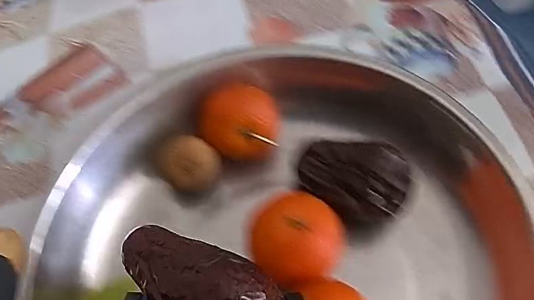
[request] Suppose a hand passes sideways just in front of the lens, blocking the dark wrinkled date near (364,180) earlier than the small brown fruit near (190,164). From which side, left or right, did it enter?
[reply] right
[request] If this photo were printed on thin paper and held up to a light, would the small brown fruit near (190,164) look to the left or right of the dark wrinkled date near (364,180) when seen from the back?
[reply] right
